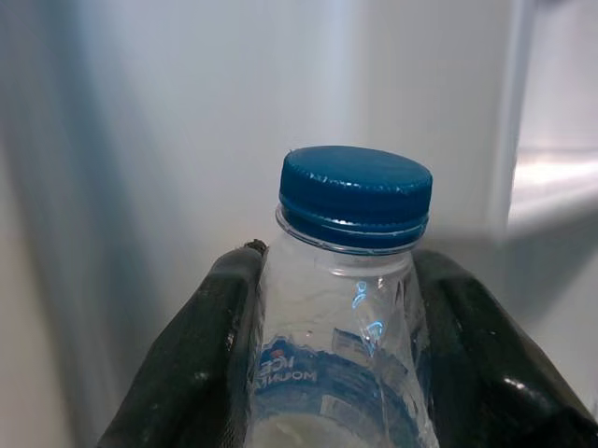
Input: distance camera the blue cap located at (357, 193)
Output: approximately 6.6 cm
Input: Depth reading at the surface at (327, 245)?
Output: approximately 7.2 cm
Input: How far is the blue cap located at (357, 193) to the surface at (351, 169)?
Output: approximately 0.8 cm
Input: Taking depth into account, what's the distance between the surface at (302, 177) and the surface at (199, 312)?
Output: approximately 3.0 cm
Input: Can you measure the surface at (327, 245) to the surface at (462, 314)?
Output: approximately 2.7 cm
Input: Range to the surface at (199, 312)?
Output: approximately 6.8 cm
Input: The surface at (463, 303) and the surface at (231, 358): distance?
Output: approximately 4.2 cm
